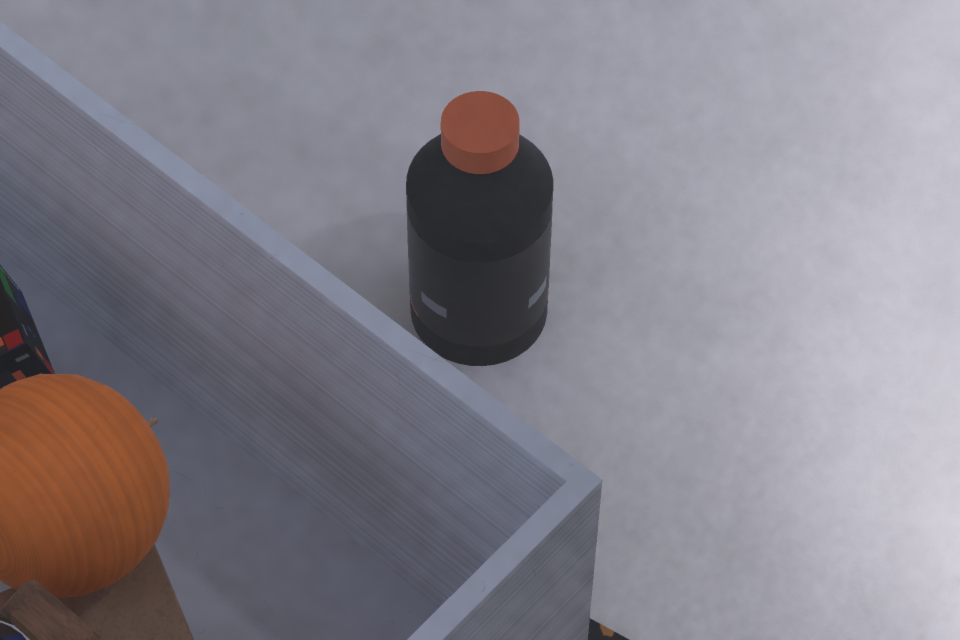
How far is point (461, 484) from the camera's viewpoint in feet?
2.791

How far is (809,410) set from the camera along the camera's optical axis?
100.4 cm

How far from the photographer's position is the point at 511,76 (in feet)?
3.613

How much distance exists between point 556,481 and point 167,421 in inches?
9.94

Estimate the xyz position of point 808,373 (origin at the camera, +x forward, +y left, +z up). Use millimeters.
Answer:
(1014, -136, -22)

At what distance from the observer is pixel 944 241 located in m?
1.052

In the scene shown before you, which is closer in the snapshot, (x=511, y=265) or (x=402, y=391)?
(x=402, y=391)

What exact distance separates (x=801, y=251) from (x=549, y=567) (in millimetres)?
297

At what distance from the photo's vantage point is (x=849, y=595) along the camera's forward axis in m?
0.957

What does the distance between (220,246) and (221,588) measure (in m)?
0.158

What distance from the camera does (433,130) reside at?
1.084 meters

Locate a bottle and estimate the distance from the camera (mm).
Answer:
(479, 234), 941 mm

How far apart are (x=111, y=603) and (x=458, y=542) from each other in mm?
126

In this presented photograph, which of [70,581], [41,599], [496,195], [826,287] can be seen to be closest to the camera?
[41,599]

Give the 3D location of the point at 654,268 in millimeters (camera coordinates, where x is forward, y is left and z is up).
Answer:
(1043, -75, 22)

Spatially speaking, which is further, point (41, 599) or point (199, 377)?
point (199, 377)

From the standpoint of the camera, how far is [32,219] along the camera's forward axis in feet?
3.230

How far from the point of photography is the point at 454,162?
92.8 centimetres
